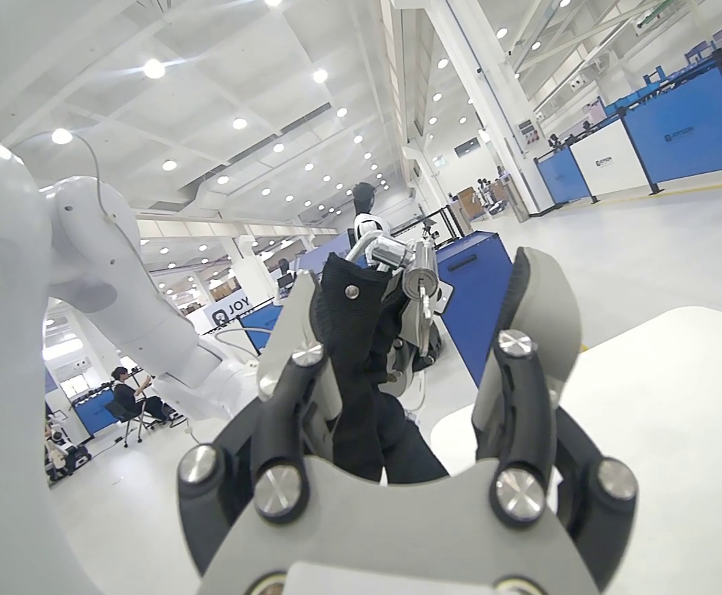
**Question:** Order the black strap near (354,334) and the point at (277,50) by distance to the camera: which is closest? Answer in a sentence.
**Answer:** For the black strap near (354,334) versus the point at (277,50), closer to the camera is the black strap near (354,334).

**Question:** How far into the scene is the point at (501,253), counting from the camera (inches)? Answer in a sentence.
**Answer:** In this image, the depth of the point at (501,253) is roughly 56.4 inches.

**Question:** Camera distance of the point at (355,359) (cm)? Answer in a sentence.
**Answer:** From the viewpoint of this photo, the point at (355,359) is 18.8 centimeters away.

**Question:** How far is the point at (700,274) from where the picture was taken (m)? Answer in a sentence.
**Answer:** Looking through the camera, the point at (700,274) is about 1.684 meters away.

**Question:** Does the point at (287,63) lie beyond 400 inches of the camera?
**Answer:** no

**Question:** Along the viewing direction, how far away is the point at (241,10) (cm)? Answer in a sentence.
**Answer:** The range from the camera to the point at (241,10) is 312.1 centimeters.

